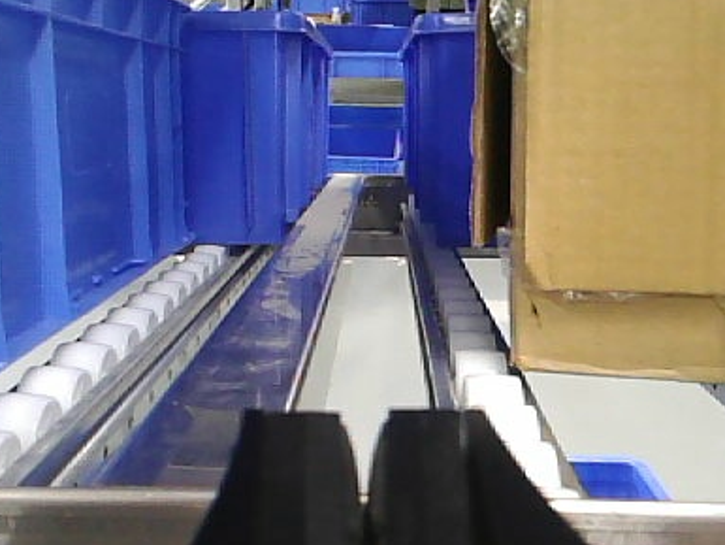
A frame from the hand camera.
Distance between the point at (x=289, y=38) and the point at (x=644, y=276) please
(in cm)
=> 42.8 cm
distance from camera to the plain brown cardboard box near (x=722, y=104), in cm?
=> 33.6 cm
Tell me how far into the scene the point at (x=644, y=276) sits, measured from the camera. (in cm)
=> 34.8 cm
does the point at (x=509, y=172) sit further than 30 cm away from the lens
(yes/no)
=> Yes
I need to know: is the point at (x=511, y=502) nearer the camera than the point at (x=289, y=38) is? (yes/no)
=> Yes
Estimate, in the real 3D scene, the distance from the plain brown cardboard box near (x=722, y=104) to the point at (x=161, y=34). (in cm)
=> 37.6 cm
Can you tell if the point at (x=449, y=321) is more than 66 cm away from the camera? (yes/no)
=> No
